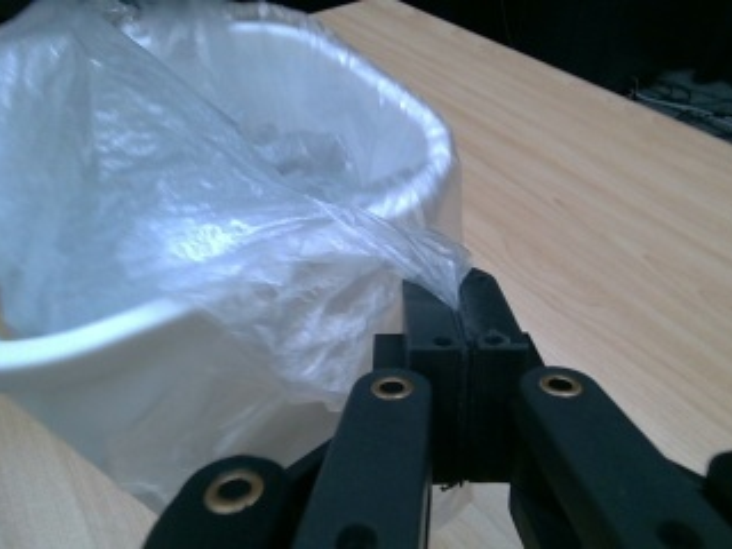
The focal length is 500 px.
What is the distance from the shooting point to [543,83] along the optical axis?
483mm

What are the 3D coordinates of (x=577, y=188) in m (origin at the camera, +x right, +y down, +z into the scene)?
(0.161, -0.065, 0.366)

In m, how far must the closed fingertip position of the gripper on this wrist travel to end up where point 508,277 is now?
0.207

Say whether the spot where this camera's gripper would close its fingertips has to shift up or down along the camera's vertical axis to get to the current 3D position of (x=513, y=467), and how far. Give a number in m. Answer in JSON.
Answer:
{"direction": "down", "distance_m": 0.024}

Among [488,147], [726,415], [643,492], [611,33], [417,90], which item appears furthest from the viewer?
[611,33]

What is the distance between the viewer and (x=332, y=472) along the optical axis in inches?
2.19

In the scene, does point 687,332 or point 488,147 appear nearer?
point 687,332

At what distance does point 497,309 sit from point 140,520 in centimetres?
20.1

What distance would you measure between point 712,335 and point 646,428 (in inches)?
3.22

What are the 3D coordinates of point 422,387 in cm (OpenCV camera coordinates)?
(0.8, 1.6, 7.1)

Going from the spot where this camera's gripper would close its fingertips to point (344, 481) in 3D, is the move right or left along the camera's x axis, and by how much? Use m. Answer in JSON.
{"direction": "left", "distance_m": 0.020}

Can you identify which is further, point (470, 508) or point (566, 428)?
point (470, 508)

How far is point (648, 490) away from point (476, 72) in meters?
0.516

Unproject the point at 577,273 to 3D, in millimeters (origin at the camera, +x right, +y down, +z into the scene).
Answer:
(135, -1, 306)

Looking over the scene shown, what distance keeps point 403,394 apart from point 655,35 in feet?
6.660

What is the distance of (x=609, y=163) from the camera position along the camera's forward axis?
0.387 meters

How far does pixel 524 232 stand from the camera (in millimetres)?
334

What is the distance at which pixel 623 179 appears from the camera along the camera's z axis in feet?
1.222

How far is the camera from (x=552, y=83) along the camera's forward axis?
483mm

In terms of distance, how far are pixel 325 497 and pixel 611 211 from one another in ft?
1.155

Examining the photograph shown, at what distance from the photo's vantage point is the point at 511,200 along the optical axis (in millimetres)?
358

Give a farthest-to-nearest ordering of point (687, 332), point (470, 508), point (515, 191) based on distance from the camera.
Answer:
point (515, 191)
point (687, 332)
point (470, 508)

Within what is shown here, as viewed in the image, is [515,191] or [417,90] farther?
[417,90]

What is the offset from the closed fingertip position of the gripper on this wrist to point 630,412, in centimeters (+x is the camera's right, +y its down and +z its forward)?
(11.6, 6.3, 12.9)

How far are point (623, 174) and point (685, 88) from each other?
6.278ft

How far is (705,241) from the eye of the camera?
0.322m

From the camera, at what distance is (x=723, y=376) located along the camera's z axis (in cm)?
25.2
